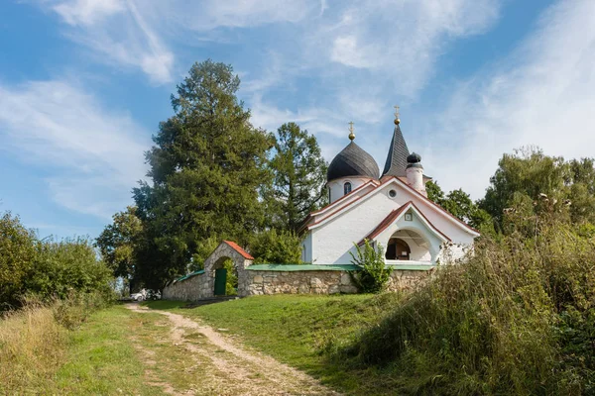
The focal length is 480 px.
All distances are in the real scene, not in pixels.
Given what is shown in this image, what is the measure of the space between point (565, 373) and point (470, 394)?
3.28 ft

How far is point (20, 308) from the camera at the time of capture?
15.7m

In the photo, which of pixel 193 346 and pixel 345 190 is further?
pixel 345 190

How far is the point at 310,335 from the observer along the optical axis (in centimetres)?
945

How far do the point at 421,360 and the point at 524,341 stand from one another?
1367 millimetres

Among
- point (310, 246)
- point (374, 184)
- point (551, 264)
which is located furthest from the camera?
point (374, 184)

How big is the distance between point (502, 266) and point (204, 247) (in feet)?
67.6

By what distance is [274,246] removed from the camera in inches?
755

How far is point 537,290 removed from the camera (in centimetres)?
540

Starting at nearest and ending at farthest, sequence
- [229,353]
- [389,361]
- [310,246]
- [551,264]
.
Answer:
1. [551,264]
2. [389,361]
3. [229,353]
4. [310,246]

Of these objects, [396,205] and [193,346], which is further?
[396,205]

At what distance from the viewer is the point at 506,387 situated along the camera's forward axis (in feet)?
15.9

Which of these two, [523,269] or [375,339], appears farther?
[375,339]

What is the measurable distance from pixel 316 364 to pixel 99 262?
13281 mm

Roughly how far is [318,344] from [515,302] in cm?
405

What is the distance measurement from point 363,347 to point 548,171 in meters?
32.0

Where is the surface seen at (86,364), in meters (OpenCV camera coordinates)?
(-3.16, 2.51, 7.23)

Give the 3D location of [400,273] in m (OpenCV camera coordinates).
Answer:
(3.76, 2.78, 17.67)

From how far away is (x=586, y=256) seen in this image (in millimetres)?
5387

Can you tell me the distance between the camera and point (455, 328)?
19.0 feet

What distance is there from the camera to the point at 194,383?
6.39 meters

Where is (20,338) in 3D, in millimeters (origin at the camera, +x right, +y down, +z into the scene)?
(-4849, 2455, 8430)

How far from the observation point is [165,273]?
106ft
